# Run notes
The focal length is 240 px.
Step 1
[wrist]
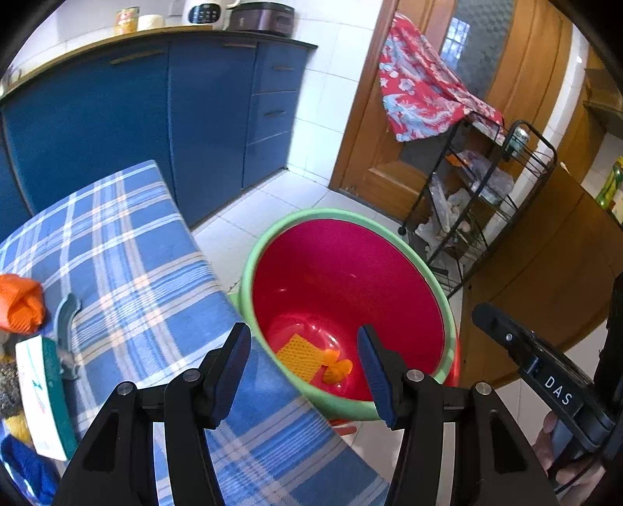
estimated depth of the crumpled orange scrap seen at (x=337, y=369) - 0.404m
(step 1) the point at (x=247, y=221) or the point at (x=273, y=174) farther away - the point at (x=273, y=174)
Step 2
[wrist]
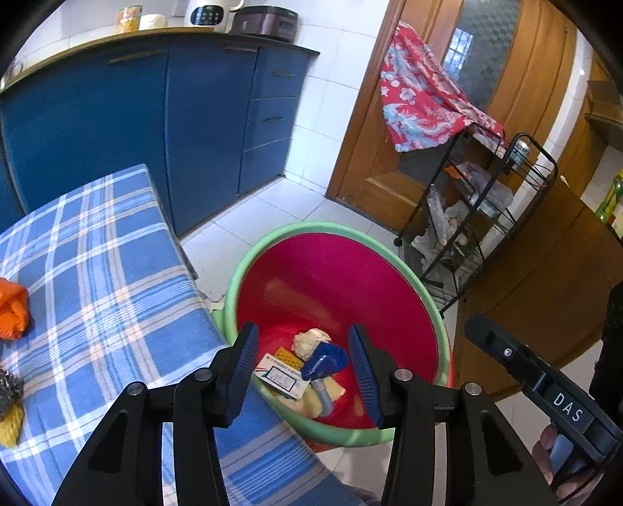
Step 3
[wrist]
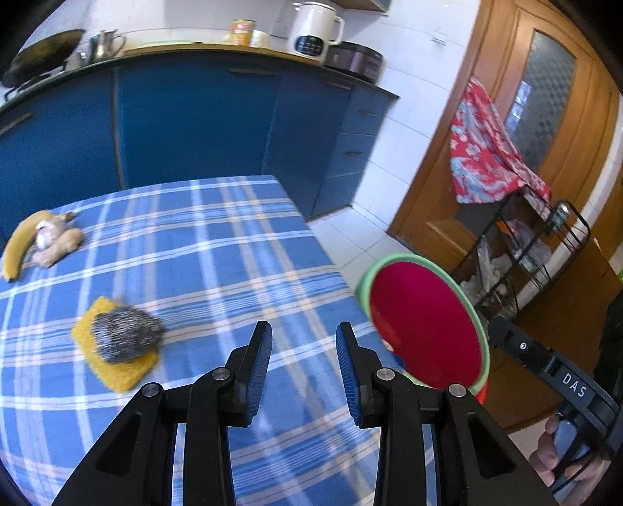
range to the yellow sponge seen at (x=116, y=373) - 0.130m
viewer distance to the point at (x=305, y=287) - 0.261m
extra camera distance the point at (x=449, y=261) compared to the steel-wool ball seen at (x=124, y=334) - 1.068m
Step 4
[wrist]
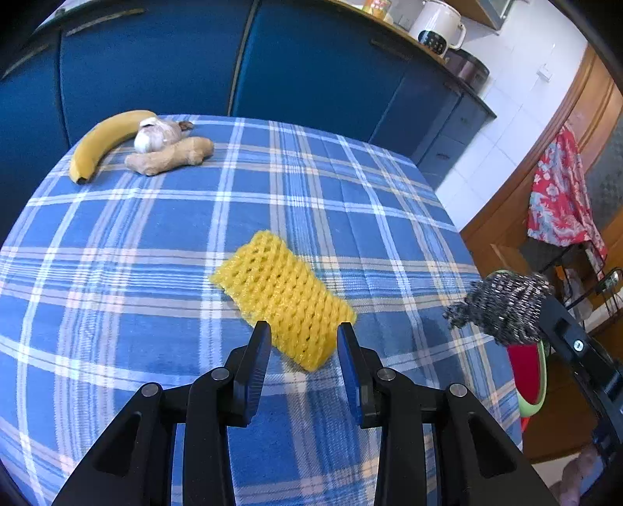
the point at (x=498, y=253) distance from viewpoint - 1.022m
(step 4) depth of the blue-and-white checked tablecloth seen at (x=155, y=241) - 0.150m
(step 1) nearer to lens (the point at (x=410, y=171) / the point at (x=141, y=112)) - the point at (x=141, y=112)
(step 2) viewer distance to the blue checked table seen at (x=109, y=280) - 0.159m
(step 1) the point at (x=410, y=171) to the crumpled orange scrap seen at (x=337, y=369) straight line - 1.025m
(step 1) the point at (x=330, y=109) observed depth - 1.021m
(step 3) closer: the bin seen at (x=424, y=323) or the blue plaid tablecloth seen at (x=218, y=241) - the blue plaid tablecloth
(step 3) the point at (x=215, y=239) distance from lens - 0.274m
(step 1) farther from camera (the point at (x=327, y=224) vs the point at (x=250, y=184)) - the point at (x=250, y=184)
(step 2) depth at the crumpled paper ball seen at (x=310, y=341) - 0.410m
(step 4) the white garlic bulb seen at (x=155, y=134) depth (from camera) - 0.179m
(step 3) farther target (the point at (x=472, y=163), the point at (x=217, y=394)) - the point at (x=472, y=163)
